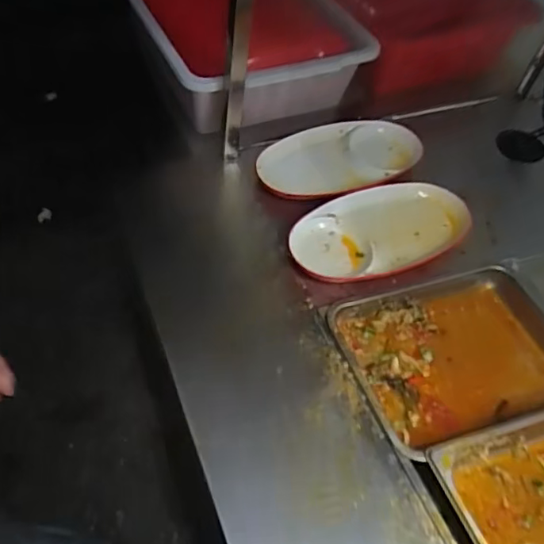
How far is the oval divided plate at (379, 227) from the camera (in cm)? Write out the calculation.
Endpoints: (291, 256), (468, 207)
Real size: about 31.5 cm
Apparent size = sqrt((468 - 291)^2 + (256 - 207)^2) = 184 px
Focal length: about 550 px
Distance = focal length * real size / apparent size = 550 * 31.5 / 184 = 94.2 cm
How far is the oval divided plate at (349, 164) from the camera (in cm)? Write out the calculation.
Endpoints: (259, 179), (420, 138)
Real size: about 31.5 cm
Apparent size = sqrt((420 - 259)^2 + (179 - 138)^2) = 166 px
Distance = focal length * real size / apparent size = 550 * 31.5 / 166 = 104.4 cm
